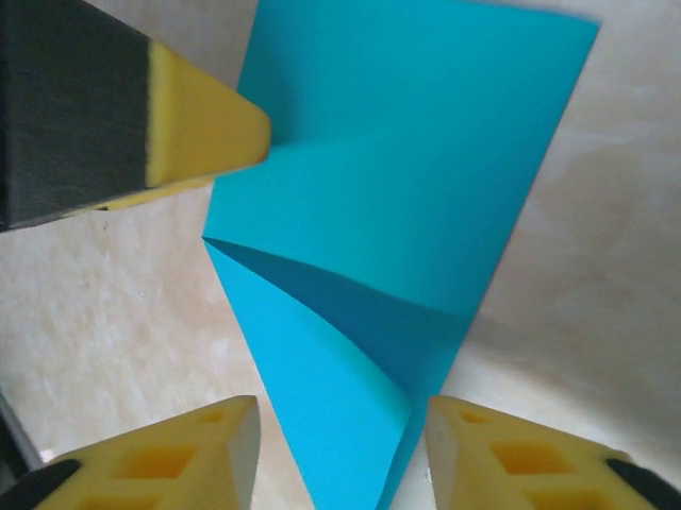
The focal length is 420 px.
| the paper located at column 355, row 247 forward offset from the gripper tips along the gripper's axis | 58mm. |
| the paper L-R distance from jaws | 5mm right. |
